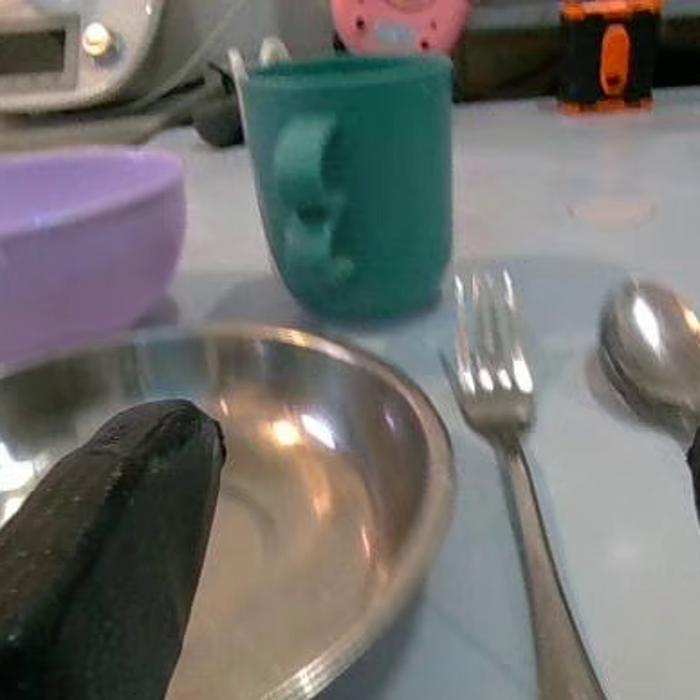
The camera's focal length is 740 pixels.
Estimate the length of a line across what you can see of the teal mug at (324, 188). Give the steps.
Physical size ~ 7.2 cm
Edge pixels: (257, 188), (450, 188)
Size in the image = 450 - 257 = 193 px
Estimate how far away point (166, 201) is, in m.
0.270
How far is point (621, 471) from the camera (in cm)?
20.8
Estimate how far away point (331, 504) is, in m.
0.191
